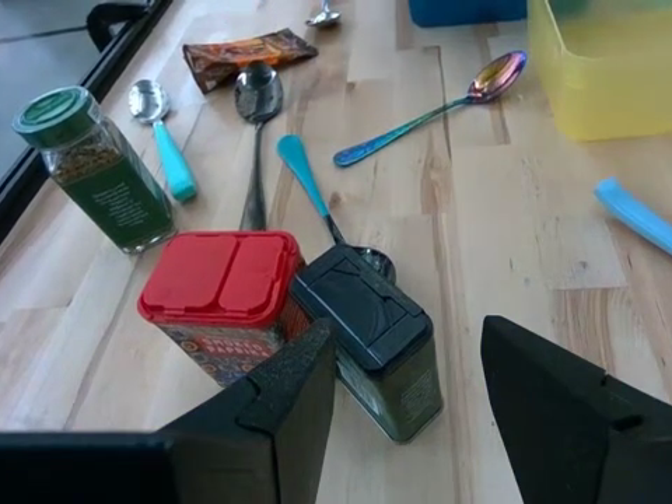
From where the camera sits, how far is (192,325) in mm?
190

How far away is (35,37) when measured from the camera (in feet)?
10.802

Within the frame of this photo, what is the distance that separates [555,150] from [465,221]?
9.0cm

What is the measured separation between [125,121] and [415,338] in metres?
0.419

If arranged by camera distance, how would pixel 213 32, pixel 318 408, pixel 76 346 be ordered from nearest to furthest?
pixel 318 408, pixel 76 346, pixel 213 32

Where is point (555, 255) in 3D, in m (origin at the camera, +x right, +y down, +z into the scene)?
(0.128, 0.002, 0.255)

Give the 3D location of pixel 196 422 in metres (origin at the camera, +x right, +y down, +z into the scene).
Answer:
(-0.018, 0.023, 0.061)

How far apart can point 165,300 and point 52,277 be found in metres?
0.201

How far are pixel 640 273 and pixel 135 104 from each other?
44.9 centimetres

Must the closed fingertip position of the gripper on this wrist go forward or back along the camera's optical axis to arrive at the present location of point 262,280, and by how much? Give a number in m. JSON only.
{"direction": "forward", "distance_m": 0.079}

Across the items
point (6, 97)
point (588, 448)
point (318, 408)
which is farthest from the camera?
point (6, 97)

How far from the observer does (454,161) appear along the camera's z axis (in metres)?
0.323

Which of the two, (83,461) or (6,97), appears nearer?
(83,461)

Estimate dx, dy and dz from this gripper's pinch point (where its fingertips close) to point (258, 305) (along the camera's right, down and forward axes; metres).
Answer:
(-0.048, 0.001, 0.072)

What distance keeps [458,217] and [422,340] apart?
0.152 meters

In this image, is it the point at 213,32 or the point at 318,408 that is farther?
the point at 213,32

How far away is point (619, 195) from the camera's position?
252mm

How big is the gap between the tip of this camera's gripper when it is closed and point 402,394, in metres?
0.072

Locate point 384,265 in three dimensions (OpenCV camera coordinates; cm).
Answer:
(2.8, 0.8, 25.8)

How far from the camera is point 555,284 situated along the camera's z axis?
0.244 metres

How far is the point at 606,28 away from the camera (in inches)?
15.20

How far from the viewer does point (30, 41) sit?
3.253 m

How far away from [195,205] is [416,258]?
0.594ft

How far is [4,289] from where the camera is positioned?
0.345 metres

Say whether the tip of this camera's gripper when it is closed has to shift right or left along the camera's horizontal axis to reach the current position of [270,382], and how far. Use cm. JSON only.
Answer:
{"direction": "left", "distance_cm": 2.8}

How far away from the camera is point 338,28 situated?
1.615 feet

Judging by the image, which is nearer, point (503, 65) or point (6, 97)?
point (503, 65)
